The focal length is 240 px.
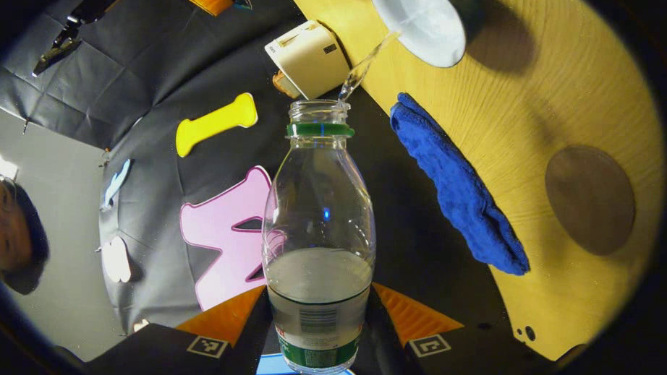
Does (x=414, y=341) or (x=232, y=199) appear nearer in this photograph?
(x=414, y=341)

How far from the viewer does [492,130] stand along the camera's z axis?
15.2cm

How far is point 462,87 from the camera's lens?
0.156m

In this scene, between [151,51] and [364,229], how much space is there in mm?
771

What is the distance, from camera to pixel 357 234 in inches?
4.09

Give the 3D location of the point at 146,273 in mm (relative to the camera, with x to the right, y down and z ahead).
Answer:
(-577, 317, 511)

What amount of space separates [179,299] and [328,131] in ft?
2.135

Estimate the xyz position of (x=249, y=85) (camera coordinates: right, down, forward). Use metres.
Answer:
(-0.269, -0.379, 0.667)

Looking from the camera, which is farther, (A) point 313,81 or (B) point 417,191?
(A) point 313,81

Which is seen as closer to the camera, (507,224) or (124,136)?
(507,224)

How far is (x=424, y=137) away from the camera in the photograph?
0.305 m

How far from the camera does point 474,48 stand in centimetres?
10.4

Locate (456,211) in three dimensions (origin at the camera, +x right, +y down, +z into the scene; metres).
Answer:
(0.179, 0.040, 0.306)

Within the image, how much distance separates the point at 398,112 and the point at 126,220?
3.070ft

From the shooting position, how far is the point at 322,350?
0.111 meters

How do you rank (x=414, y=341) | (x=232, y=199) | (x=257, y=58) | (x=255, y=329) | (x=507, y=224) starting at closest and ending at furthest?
(x=414, y=341)
(x=255, y=329)
(x=507, y=224)
(x=232, y=199)
(x=257, y=58)

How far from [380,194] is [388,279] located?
7.39 inches

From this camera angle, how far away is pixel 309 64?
1.534 ft

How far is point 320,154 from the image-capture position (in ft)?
0.331

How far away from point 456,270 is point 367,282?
362 mm

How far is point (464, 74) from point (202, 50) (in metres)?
0.742

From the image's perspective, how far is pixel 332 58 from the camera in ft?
1.556

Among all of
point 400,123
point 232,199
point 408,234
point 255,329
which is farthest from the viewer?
point 232,199
